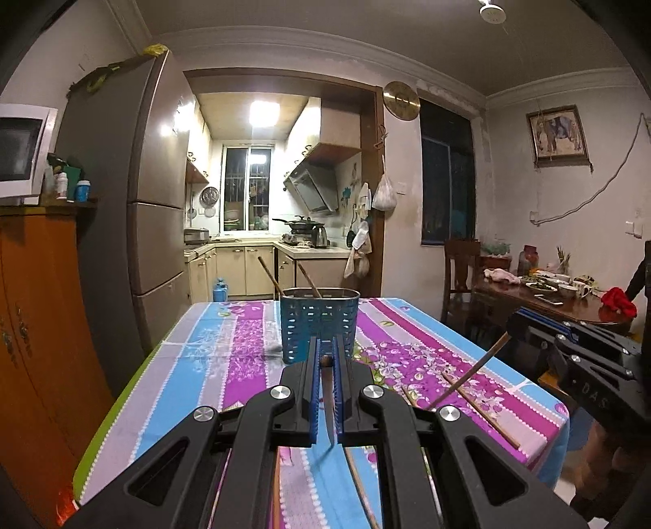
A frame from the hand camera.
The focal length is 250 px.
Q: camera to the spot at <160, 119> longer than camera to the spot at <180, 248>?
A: No
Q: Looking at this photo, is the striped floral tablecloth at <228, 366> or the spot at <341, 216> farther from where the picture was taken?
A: The spot at <341, 216>
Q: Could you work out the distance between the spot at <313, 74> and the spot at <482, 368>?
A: 1917 mm
